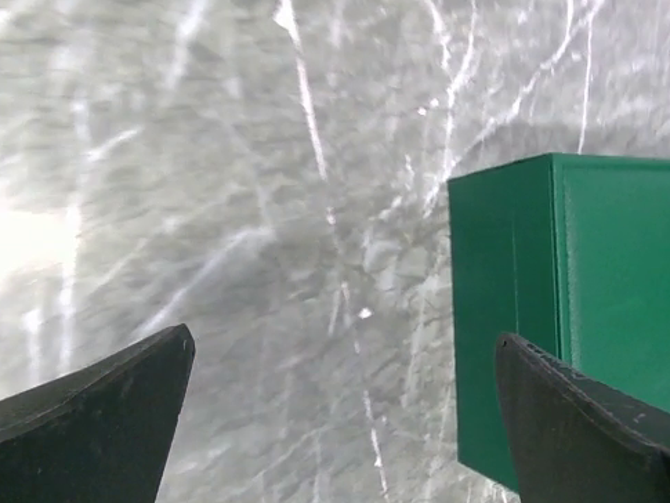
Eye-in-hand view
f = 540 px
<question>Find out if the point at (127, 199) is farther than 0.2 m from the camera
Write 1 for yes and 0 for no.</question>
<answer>1</answer>
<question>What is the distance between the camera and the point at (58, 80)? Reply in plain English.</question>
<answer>Its depth is about 0.246 m.</answer>
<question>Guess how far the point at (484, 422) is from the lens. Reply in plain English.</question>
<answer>It's about 0.294 m away.</answer>
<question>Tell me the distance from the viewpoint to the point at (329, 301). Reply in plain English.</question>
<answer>The camera is 0.291 m from the point at (329, 301).</answer>
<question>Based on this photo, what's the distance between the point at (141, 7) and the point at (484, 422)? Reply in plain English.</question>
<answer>Around 0.273 m.</answer>
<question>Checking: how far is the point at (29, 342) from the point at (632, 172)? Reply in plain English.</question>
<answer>0.287 m or so.</answer>
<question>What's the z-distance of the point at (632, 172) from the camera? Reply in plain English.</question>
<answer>Close to 0.255 m.</answer>
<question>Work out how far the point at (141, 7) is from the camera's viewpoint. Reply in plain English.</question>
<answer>Close to 0.260 m.</answer>
